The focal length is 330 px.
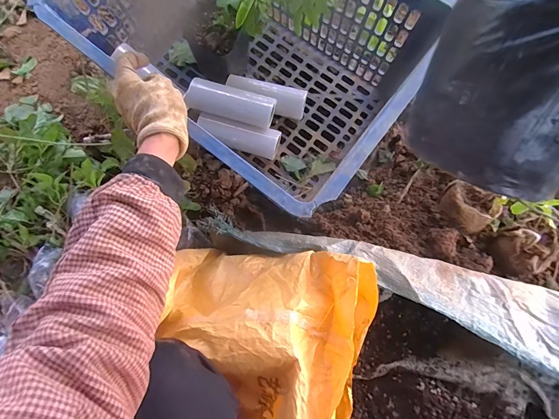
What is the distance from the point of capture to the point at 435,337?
22.22 inches

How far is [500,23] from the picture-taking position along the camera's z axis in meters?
0.176

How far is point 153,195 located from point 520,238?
0.588m

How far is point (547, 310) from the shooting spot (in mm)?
541

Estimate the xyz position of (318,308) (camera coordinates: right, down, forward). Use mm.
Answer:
(51, 129, 453)

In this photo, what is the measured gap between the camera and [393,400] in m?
0.552

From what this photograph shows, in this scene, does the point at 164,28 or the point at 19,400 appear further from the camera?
the point at 164,28

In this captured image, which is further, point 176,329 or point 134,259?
point 176,329

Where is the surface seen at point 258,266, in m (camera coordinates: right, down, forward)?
(-0.034, 0.087, 0.525)

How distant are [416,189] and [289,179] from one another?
9.88 inches

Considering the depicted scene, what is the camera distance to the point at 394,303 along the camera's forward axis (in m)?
0.574

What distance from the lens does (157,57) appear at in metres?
0.653

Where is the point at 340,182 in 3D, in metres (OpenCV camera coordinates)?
(0.069, -0.032, 0.378)

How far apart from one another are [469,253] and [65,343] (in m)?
0.606

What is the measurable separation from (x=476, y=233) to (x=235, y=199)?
17.97 inches

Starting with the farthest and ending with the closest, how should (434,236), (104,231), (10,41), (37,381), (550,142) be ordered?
(10,41), (434,236), (104,231), (37,381), (550,142)

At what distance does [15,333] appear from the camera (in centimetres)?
26.6

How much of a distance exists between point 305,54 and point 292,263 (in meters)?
0.440

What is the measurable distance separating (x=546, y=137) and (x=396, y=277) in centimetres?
35.6

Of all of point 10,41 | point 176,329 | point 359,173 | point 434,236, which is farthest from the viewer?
point 10,41

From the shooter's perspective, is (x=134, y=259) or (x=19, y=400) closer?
(x=19, y=400)

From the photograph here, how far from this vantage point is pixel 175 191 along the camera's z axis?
36.7 centimetres

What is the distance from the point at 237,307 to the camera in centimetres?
44.4
